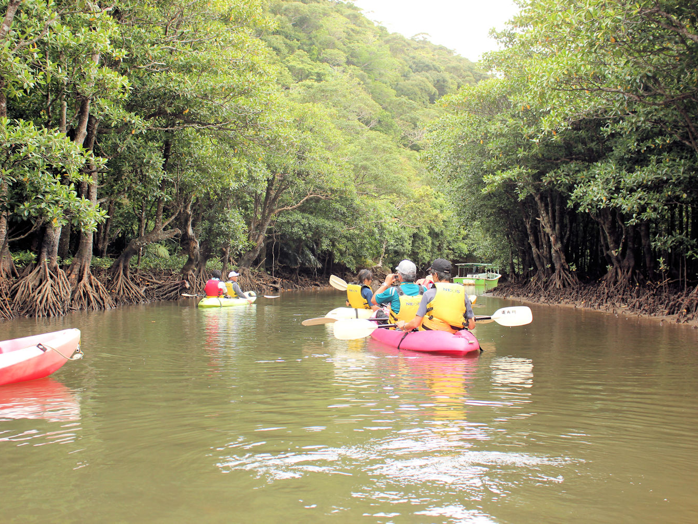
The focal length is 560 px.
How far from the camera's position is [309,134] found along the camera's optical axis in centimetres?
2098

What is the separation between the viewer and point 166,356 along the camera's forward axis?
6562 mm

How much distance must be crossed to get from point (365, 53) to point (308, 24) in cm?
741

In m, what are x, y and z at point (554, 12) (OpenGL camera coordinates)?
(3.36, 4.09, -9.30)

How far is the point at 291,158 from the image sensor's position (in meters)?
19.8

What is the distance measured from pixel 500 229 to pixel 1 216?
17029mm

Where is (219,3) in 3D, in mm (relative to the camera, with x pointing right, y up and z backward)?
(-2931, 5810, -12669)

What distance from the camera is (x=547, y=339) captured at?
8.24m

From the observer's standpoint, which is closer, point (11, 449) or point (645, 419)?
point (11, 449)

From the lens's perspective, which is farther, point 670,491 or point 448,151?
point 448,151

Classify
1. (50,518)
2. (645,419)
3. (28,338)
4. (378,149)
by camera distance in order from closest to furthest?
1. (50,518)
2. (645,419)
3. (28,338)
4. (378,149)

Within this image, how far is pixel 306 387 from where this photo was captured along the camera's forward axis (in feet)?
16.2

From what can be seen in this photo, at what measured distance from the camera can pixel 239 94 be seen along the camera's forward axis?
43.1 feet

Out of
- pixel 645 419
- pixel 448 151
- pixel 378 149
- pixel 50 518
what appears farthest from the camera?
pixel 378 149

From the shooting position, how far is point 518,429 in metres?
3.73

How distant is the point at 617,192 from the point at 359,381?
31.2 ft

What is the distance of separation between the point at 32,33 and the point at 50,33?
0.72m

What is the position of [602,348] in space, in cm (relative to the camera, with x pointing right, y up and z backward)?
(327, -112, -733)

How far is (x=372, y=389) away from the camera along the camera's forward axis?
492cm

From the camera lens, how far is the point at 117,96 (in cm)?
1085

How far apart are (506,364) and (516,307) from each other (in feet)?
7.49

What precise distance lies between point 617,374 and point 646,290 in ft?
25.6

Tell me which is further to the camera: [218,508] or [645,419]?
[645,419]
